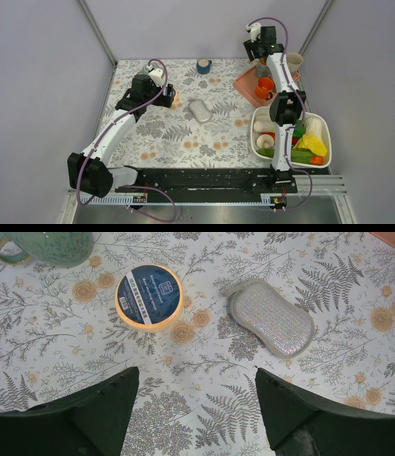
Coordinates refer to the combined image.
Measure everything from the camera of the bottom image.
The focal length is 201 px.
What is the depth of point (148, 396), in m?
0.329
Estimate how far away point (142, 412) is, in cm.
32.6
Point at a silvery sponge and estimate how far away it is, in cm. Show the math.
Position in the image: (271, 318)
Endpoints: (236, 285), (306, 347)
Size in the image = sqrt((306 - 236)^2 + (347 - 285)^2) = 94 px
Physical size: about 15.9 cm
Depth = focal length * physical size / size in the image = 201 * 15.9 / 94 = 34.0 cm
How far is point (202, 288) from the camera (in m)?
0.353
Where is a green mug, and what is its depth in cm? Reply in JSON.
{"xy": [56, 247], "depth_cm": 28.2}
